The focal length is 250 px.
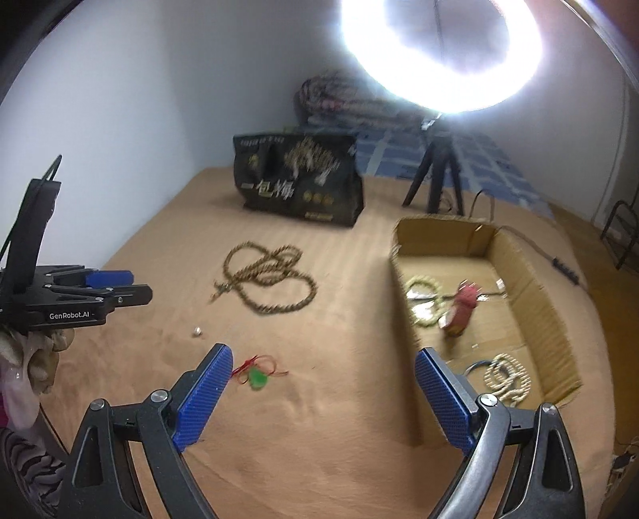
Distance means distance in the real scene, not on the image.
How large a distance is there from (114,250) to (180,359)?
0.39m

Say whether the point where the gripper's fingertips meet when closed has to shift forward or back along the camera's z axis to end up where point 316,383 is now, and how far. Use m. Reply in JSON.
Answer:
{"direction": "forward", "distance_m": 0.093}

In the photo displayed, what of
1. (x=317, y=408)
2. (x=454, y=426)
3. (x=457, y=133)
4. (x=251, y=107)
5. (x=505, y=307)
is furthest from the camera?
(x=457, y=133)

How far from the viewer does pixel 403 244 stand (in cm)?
31.9

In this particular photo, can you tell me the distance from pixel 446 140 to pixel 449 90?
3.09 inches

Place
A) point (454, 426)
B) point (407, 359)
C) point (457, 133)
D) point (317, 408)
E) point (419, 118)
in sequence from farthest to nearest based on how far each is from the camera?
point (457, 133), point (419, 118), point (407, 359), point (317, 408), point (454, 426)

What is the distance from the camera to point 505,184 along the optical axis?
55.0 cm

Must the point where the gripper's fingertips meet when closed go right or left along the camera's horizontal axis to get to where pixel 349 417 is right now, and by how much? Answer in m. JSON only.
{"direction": "right", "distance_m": 0.024}

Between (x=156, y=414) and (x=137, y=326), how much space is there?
310 mm

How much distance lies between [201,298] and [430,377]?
0.993 ft

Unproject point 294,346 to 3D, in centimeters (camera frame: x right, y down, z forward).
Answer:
(-2.8, 7.3, 25.2)

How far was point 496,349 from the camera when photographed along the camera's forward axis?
0.709ft

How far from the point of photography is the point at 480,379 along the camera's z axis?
194mm

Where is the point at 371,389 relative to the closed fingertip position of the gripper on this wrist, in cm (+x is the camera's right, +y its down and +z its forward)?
(4.6, 7.0, 8.4)

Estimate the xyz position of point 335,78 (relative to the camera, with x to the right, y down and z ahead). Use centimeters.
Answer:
(6.2, -86.7, 81.2)

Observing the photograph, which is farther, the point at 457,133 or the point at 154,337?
the point at 457,133

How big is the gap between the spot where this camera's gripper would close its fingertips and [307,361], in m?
0.12

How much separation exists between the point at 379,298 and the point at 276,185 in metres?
0.26

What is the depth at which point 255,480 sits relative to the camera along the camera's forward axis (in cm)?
15.6

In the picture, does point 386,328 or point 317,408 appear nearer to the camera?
point 317,408

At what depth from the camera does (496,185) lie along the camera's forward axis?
537 millimetres

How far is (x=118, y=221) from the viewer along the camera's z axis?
16.24 inches

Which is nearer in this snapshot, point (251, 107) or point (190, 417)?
point (190, 417)

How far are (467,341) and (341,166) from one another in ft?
0.95

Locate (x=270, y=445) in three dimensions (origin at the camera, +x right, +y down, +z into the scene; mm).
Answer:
(-46, 152, 181)

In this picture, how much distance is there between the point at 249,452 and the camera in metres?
0.18

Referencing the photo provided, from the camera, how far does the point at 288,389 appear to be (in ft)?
0.72
